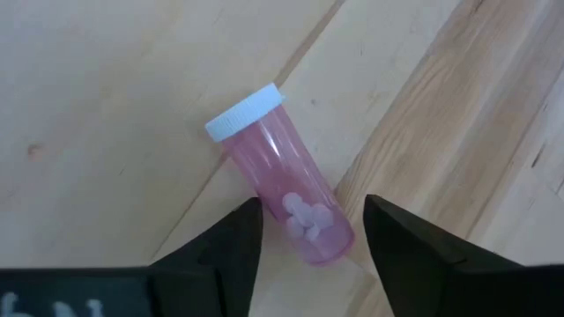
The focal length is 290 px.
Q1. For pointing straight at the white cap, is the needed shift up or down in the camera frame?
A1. up

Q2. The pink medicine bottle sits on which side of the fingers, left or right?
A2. left

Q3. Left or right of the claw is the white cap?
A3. left

